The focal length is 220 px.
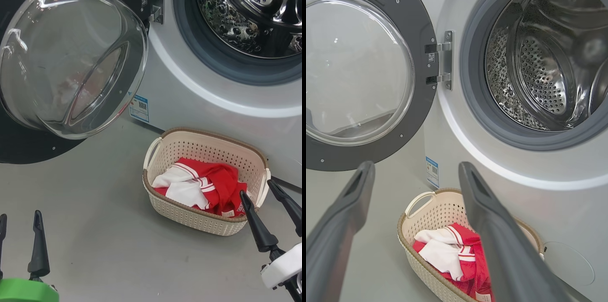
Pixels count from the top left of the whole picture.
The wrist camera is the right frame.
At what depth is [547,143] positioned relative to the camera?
46.1 cm

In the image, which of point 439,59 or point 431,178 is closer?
point 439,59

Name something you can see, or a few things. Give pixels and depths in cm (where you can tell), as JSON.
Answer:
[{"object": "steel drum", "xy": [543, 65]}, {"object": "cream basket", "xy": [430, 210], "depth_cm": 58.5}, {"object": "white washing machine", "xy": [587, 210], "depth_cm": 43.6}]

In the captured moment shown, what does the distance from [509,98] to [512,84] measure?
1.31 inches

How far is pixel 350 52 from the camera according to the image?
1.248 ft

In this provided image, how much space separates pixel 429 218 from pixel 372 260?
195mm

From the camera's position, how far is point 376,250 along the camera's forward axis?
56.5cm

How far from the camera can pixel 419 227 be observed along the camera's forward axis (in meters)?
0.559

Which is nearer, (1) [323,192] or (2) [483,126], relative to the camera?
(2) [483,126]

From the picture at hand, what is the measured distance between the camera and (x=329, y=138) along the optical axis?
385mm

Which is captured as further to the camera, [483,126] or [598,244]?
[483,126]

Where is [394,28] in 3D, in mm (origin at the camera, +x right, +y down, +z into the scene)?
(-120, -237, 411)

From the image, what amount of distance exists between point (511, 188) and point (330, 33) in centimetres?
49.1

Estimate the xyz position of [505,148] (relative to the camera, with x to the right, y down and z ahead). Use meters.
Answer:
(0.107, -0.006, 0.532)

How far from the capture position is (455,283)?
0.457m

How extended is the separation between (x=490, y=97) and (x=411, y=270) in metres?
0.487

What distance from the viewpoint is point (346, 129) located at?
16.32 inches

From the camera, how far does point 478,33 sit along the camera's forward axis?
0.496m
